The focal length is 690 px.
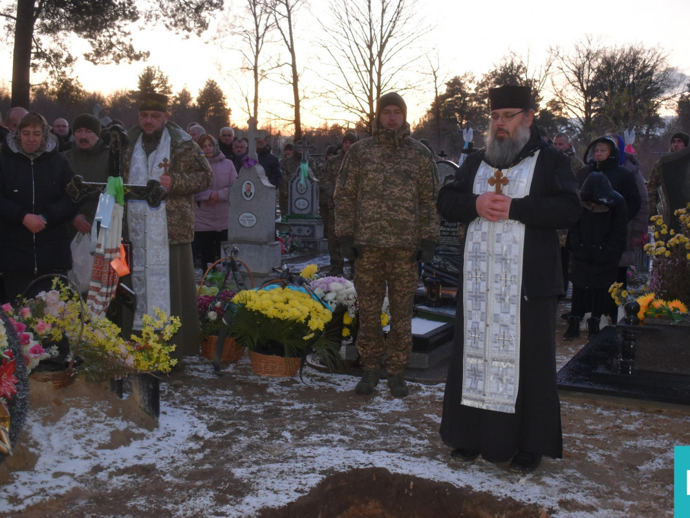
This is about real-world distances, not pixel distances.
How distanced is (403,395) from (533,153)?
2284 millimetres

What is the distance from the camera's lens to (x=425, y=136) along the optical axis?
37.4 meters

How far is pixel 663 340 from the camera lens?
5.71 m

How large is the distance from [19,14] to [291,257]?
24.5 feet

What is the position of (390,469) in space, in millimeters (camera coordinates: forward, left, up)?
(3922, -260, -1192)

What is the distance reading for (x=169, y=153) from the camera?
6015 millimetres

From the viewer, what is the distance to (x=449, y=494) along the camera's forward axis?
3675 millimetres

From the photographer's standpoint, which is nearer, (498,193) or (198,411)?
(498,193)

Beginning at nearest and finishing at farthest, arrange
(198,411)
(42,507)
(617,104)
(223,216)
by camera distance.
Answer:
(42,507)
(198,411)
(223,216)
(617,104)

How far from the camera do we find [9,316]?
4.10 meters

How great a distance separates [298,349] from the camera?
6059mm

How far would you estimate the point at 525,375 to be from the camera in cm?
407

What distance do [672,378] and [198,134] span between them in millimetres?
7876

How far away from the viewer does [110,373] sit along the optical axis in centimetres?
436

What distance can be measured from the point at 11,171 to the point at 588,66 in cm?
4245

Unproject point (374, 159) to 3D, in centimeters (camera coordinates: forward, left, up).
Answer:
(544, -23, 78)

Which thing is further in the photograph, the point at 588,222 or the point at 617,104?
the point at 617,104

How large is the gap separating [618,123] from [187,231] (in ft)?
94.0

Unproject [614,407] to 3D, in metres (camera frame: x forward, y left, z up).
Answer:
(5.36, -2.10, -1.16)

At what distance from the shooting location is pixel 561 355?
6.91 metres

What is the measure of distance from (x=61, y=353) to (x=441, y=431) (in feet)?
7.99

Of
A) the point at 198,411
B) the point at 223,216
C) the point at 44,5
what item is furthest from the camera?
the point at 44,5

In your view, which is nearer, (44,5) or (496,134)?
(496,134)
